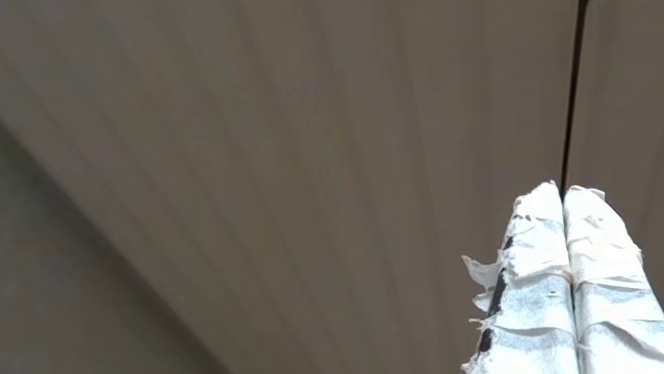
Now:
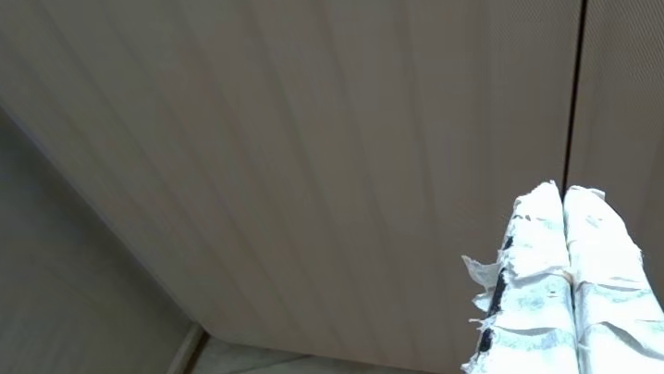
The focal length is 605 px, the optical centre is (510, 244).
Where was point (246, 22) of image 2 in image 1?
[357, 295]
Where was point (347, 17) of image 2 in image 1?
[420, 299]
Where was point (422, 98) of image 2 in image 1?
[460, 330]
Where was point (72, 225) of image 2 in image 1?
[198, 362]
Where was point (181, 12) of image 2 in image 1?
[318, 288]
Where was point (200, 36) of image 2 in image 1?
[326, 297]
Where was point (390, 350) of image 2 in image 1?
out of view
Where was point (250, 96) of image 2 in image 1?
[350, 321]
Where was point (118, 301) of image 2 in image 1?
out of view
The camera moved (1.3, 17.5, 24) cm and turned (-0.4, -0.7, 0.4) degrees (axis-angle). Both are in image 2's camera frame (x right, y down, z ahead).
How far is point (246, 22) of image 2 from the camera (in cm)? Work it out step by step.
Same point in image 1: (357, 295)
Lens distortion: small
Without the rotation = (357, 295) rotated by (0.4, 0.7, -0.4) degrees = (365, 292)
Parallax in y = 292 - 22 = 270 px
Pixels from centre = 292 - 244 = 48 px
Depth = (focal length * move down - pixels from centre * move ahead) / parallax = (605 * 17.5 - 48 * 24) / 270 = (10587.5 - 1152) / 270 = 9435.5 / 270 = 34.9 cm
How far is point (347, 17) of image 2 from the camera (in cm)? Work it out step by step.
Same point in image 1: (420, 299)
Lens distortion: small
Without the rotation = (420, 299) rotated by (0.4, 0.7, -0.4) degrees = (428, 295)
Parallax in y = 295 - 17 = 278 px
Pixels from centre = 295 - 244 = 51 px
Depth = (focal length * move down - pixels from centre * move ahead) / parallax = (605 * 17.5 - 51 * 24) / 278 = (10587.5 - 1224) / 278 = 9363.5 / 278 = 33.7 cm
